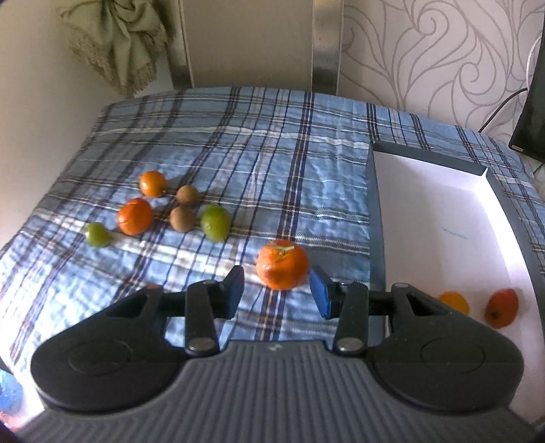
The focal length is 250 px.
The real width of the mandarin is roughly 4.0 cm.
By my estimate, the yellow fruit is 13.8 cm from the camera.
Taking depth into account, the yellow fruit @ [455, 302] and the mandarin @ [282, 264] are 13.2 cm apart.
